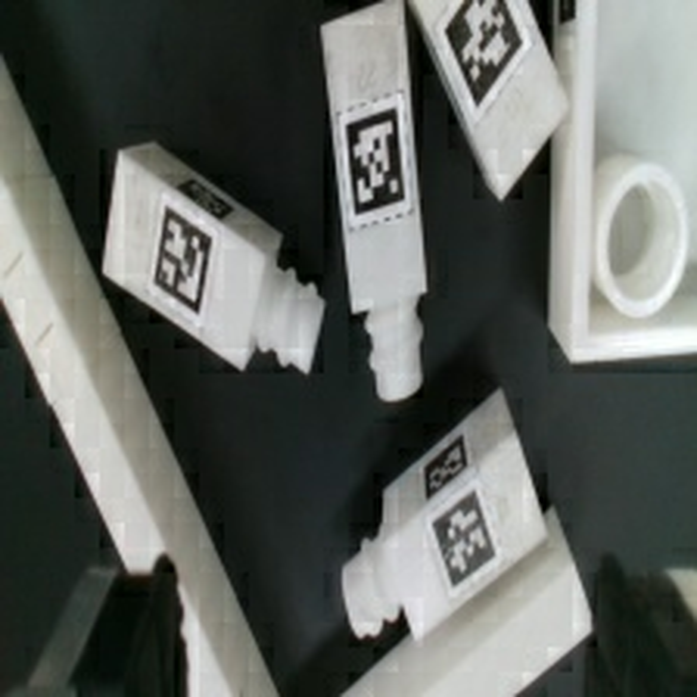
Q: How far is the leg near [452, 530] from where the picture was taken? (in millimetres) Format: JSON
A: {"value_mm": 208}
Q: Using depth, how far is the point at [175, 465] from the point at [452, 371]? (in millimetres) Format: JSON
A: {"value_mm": 139}
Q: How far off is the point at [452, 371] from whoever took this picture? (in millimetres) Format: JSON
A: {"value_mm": 229}
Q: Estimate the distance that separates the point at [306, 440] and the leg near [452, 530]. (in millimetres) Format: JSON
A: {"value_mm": 75}
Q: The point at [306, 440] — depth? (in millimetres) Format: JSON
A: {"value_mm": 242}
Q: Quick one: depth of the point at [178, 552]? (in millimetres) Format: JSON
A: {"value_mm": 231}
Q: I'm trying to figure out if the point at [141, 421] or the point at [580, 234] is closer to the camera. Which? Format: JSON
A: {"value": "point at [580, 234]"}
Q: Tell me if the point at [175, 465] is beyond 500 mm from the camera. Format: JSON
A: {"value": false}
